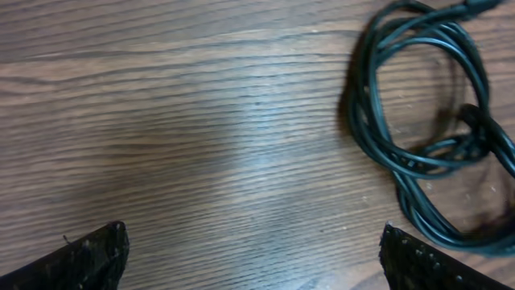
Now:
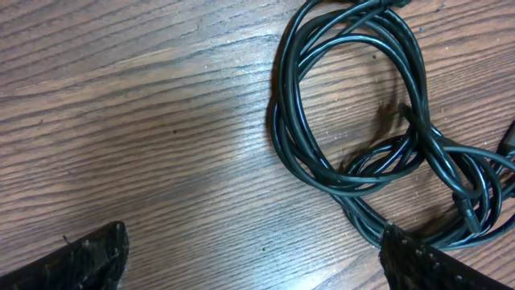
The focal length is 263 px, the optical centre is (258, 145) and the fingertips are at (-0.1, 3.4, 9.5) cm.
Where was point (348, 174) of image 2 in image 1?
[423, 156]
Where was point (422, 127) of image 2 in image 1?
[491, 122]
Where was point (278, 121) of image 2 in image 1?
[356, 107]
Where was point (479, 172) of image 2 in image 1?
out of view
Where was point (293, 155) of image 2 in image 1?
[370, 137]
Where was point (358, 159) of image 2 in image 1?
[422, 151]
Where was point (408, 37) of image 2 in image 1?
[472, 48]
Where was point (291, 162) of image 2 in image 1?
[369, 143]
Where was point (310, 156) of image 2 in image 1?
[386, 140]
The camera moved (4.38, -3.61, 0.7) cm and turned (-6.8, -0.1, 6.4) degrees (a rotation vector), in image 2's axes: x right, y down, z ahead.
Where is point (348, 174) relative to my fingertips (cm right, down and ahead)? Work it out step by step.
In image 1: (423, 156)
Lens distortion: small
Corrected for the turn = (423, 156) rotated by (6.8, 0.1, -6.4) degrees = (423, 106)
Parallax in x = 423 - 348 = 75 px
Pixels from centre = 423 - 258 = 165 px
Depth = (focal length × move right - pixels from centre × move ahead) / parallax = (263 × 4.38 - 165 × 0.7) / 75 = (1151.94 - 115.5) / 75 = 1036.44 / 75 = 13.8 cm
Right of the camera = (x - centre x) × depth / focal length = (348 - 258) × 13.8 / 263 = 4.7 cm
Down from the camera = (y - centre y) × depth / focal length = (174 - 145) × 13.8 / 263 = 1.5 cm
From the fingertips = (right, down, depth) - fingertips = (4.7, 1.5, 13.8) - (-0.1, 3.4, 9.5) = (4.8, -1.9, 4.3) cm
Would the fingertips close on that exact spot? no
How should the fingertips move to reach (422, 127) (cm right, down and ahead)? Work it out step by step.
In image 1: (491, 122)
Lens distortion: small
Corrected for the turn = (491, 122) rotated by (6.8, 0.1, -6.4) degrees = (491, 63)
Parallax in x = 491 - 422 = 69 px
Pixels from centre = 491 - 258 = 233 px
Depth = (focal length × move right - pixels from centre × move ahead) / parallax = (263 × 4.38 - 233 × 0.7) / 69 = (1151.94 - 163.1) / 69 = 988.84 / 69 = 14.3 cm
Right of the camera ≈ 9.1 cm
Down from the camera ≈ -1.0 cm
From the fingertips = (right, down, depth) - fingertips = (9.1, -1.0, 14.3) - (-0.1, 3.4, 9.5) = (9.2, -4.4, 4.8) cm
Would the fingertips close on that exact spot? no
